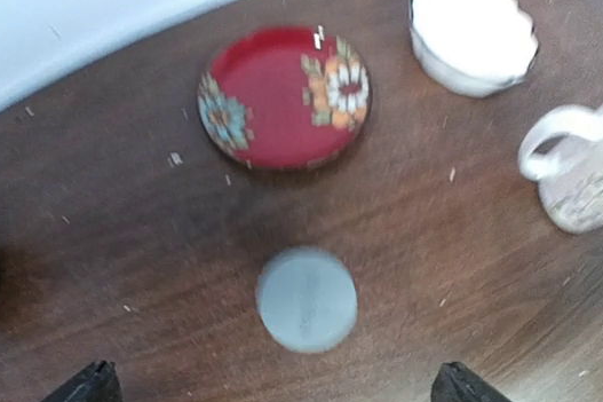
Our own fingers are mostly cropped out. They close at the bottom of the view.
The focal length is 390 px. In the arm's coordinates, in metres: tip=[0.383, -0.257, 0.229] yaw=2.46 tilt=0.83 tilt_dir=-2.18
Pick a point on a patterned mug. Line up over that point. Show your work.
Patterned mug: pixel (581, 175)
Where the gripper would land: (298, 359)
Error right in the picture ≈ 0.230 m
Error up in the picture ≈ 0.118 m
Picture right, in the arm's axes = (cos(yaw), sin(yaw)) = (cos(2.46), sin(2.46)) = (-0.777, 0.630)
Picture up, in the arm's axes = (-sin(yaw), cos(yaw)) = (-0.630, -0.777)
Move = error right * picture right + error up * picture up = 0.230 * (-0.777, 0.630) + 0.118 * (-0.630, -0.777) = (-0.253, 0.053) m
Goal = tip + move = (0.383, -0.257) + (-0.253, 0.053) = (0.130, -0.204) m
Length of the move = sqrt((-0.253)^2 + 0.053^2) = 0.258 m
Lined up before moving (within 0.02 m)? 0.258 >= 0.02, so no
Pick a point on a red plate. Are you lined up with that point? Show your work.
Red plate: pixel (284, 103)
Where the gripper would land: (298, 359)
Error right in the picture ≈ -0.010 m
Error up in the picture ≈ 0.224 m
Picture right, in the arm's axes = (cos(yaw), sin(yaw)) = (cos(2.46), sin(2.46)) = (-0.777, 0.630)
Picture up, in the arm's axes = (-sin(yaw), cos(yaw)) = (-0.630, -0.777)
Move = error right * picture right + error up * picture up = -0.010 * (-0.777, 0.630) + 0.224 * (-0.630, -0.777) = (-0.133, -0.180) m
Goal = tip + move = (0.383, -0.257) + (-0.133, -0.180) = (0.250, -0.437) m
Length of the move = sqrt((-0.133)^2 + (-0.180)^2) = 0.224 m
Lined up (within 0.02 m)? 0.224 >= 0.02, so no
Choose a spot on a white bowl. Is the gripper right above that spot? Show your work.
White bowl: pixel (475, 41)
Where the gripper would land: (298, 359)
Error right in the picture ≈ 0.181 m
Error up in the picture ≈ 0.275 m
Picture right, in the arm's axes = (cos(yaw), sin(yaw)) = (cos(2.46), sin(2.46)) = (-0.777, 0.630)
Picture up, in the arm's axes = (-sin(yaw), cos(yaw)) = (-0.630, -0.777)
Move = error right * picture right + error up * picture up = 0.181 * (-0.777, 0.630) + 0.275 * (-0.630, -0.777) = (-0.314, -0.100) m
Goal = tip + move = (0.383, -0.257) + (-0.314, -0.100) = (0.069, -0.357) m
Length of the move = sqrt((-0.314)^2 + (-0.100)^2) = 0.330 m
Lined up (within 0.02 m)? 0.330 >= 0.02, so no
